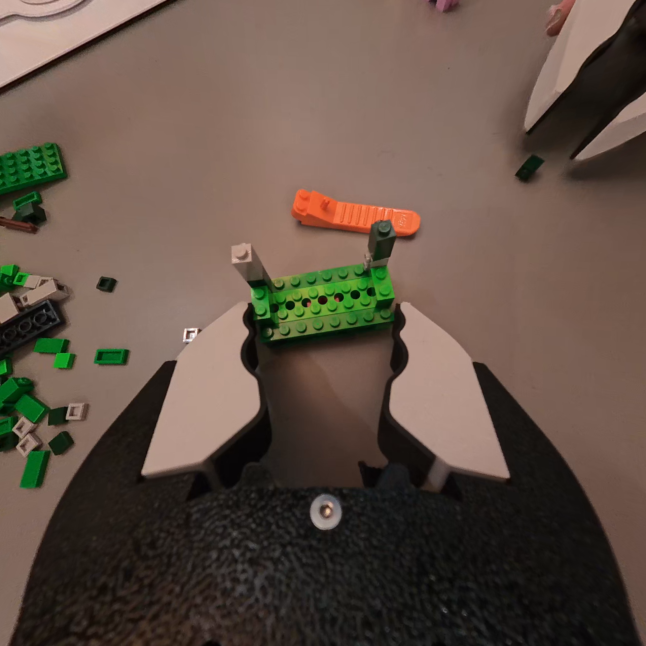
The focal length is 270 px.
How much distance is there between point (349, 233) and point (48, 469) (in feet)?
0.65

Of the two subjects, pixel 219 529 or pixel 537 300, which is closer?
pixel 219 529

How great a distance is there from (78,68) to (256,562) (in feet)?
1.15

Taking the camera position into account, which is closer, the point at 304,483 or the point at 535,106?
the point at 304,483

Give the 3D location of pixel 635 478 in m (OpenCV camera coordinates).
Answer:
(0.134, 0.067, 0.117)

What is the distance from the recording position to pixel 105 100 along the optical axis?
0.20 meters

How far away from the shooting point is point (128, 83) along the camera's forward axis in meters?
0.21

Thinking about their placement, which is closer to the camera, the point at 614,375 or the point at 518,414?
the point at 518,414

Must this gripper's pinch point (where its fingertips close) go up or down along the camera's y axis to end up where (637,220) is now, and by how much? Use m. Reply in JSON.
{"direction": "up", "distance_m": 0.047}

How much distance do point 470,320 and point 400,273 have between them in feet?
0.14

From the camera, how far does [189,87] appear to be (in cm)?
20.3

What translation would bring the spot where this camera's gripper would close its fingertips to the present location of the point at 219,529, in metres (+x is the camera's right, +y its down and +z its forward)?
(-0.018, 0.045, -0.097)

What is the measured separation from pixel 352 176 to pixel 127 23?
250mm

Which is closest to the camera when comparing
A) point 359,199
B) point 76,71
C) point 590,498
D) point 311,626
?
point 311,626

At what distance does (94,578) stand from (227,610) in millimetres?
25

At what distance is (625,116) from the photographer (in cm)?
13.2

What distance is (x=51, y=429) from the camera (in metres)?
0.14

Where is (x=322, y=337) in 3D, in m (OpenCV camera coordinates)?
(0.000, 0.008, 0.136)

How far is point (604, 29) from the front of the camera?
0.13 m

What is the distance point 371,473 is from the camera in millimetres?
124

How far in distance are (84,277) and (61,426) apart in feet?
0.28

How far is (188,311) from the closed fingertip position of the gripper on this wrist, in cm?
7.7

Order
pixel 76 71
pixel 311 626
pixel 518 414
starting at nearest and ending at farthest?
pixel 311 626, pixel 518 414, pixel 76 71

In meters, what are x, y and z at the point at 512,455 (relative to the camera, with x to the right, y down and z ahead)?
(0.044, 0.031, 0.063)

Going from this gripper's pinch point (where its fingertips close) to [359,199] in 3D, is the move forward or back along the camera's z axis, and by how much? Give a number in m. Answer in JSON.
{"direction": "forward", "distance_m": 0.022}

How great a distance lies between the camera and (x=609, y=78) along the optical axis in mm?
178

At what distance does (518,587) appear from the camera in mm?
41
